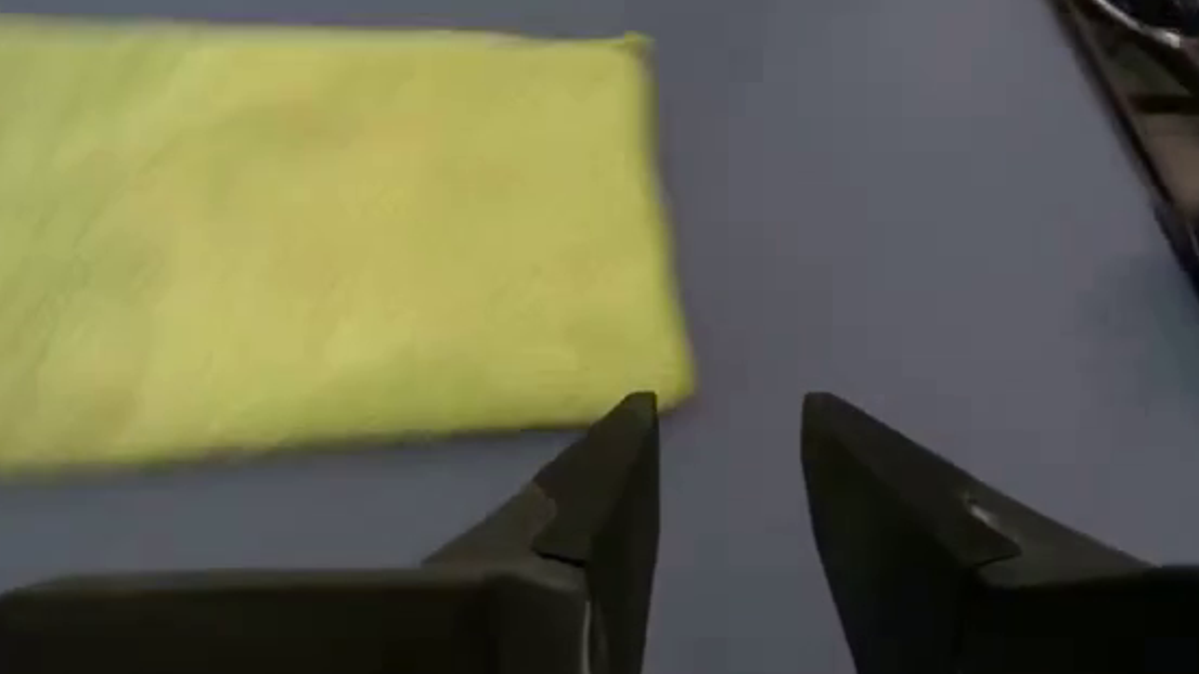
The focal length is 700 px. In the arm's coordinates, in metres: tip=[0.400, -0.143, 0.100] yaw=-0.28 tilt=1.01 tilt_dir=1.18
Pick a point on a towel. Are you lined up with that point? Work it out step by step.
Towel: at (319, 235)
Where the gripper would land if lowered straight down: (649, 580)
Gap right in the picture ≈ -0.104 m
Gap up in the picture ≈ 0.093 m
Picture right, in the arm's axes = (cos(yaw), sin(yaw)) = (cos(-0.28), sin(-0.28)) = (0.961, -0.276)
Picture up, in the arm's axes = (-sin(yaw), cos(yaw)) = (0.276, 0.961)
Move = gap right × picture right + gap up × picture up = -0.104 × (0.961, -0.276) + 0.093 × (0.276, 0.961) = (-0.074, 0.118) m
Target = tip + move = (0.400, -0.143) + (-0.074, 0.118) = (0.326, -0.025) m
Length of the move = √((-0.074)² + 0.118²) = 0.139 m
Lined up (within 0.02 m)? 0.139 ≥ 0.02, so no
